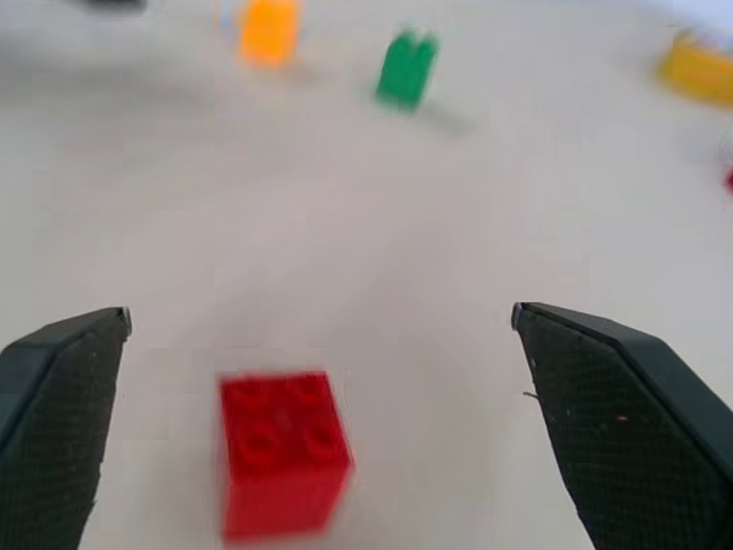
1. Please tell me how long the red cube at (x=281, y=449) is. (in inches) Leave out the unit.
1.7
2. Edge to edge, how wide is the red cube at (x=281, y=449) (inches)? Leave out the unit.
1.2
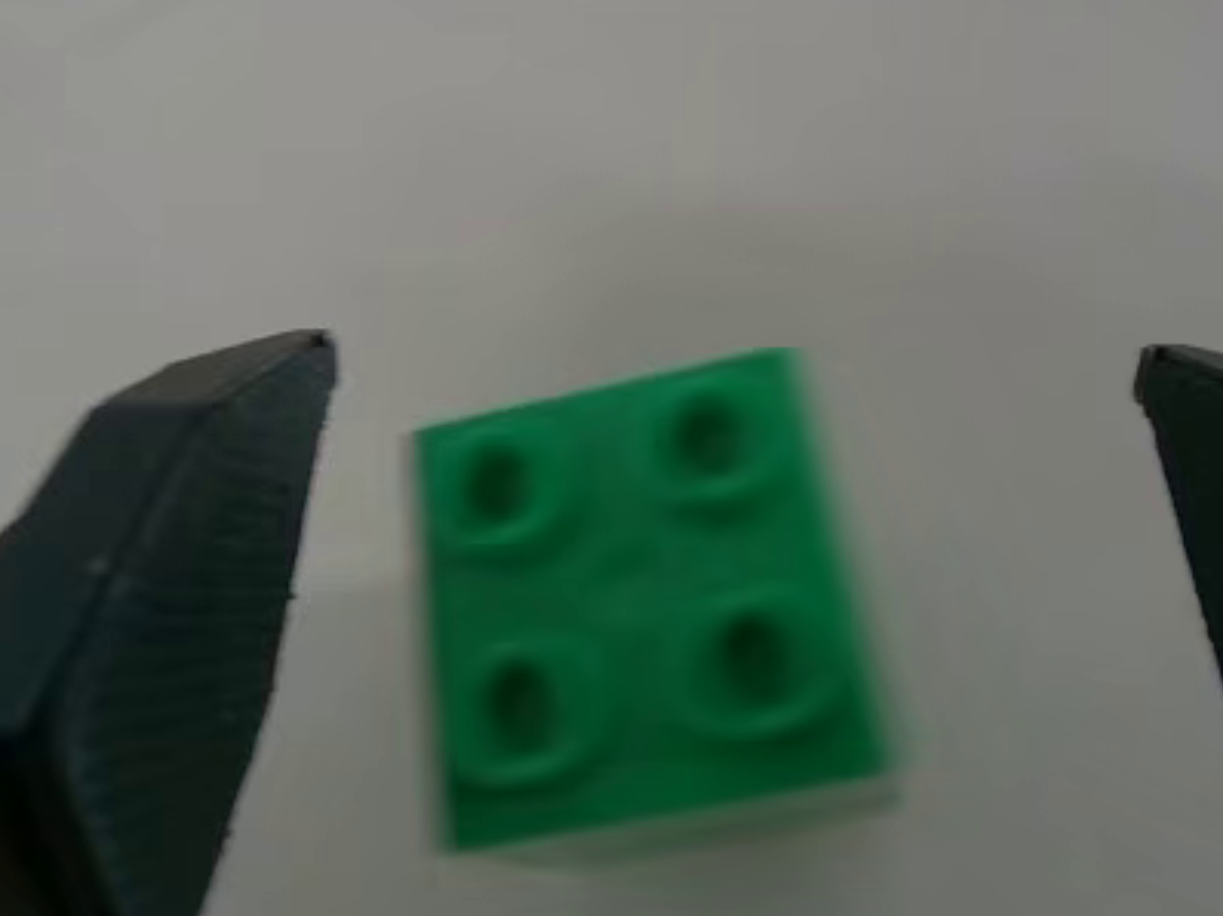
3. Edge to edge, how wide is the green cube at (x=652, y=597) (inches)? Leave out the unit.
1.3
